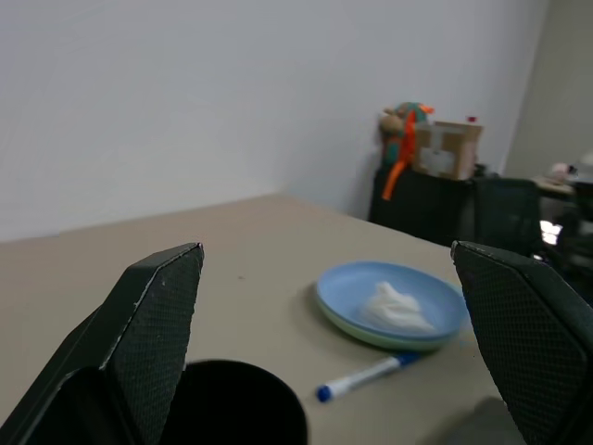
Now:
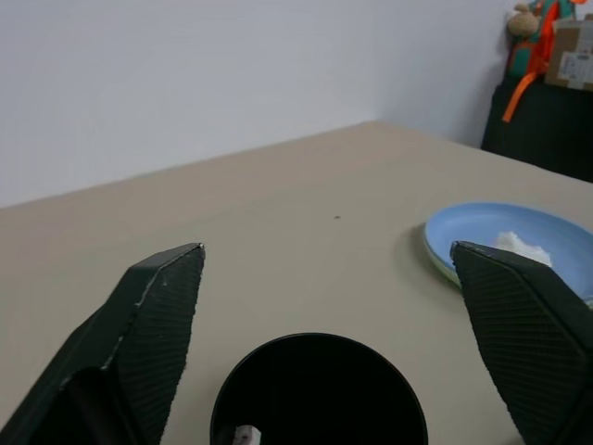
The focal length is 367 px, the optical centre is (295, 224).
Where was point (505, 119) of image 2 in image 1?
[385, 197]
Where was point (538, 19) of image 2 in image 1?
[402, 121]
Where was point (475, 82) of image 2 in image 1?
[358, 165]
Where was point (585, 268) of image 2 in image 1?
[446, 313]
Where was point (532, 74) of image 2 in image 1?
[402, 162]
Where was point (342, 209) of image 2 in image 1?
[241, 269]
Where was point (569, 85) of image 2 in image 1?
[428, 173]
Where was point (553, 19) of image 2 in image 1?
[412, 122]
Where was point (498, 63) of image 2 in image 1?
[375, 152]
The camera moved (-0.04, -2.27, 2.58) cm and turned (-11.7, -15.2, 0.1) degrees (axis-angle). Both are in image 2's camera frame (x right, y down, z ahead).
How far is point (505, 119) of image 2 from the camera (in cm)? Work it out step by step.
In image 1: (385, 197)
Lens distortion: small
With the camera's turn undone = (385, 197) rotated by (11.7, 15.2, -0.1) degrees = (505, 111)
Disparity in y = 111 - 119 = -8 px, too small to triangulate
Depth ≈ 105.2 cm
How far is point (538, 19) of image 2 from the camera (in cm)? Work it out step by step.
In image 1: (402, 121)
Lens distortion: small
With the camera's turn undone = (402, 121) rotated by (11.7, 15.2, -0.1) degrees = (536, 12)
Disparity in y = 12 - 19 = -7 px, too small to triangulate
Depth ≈ 94.5 cm
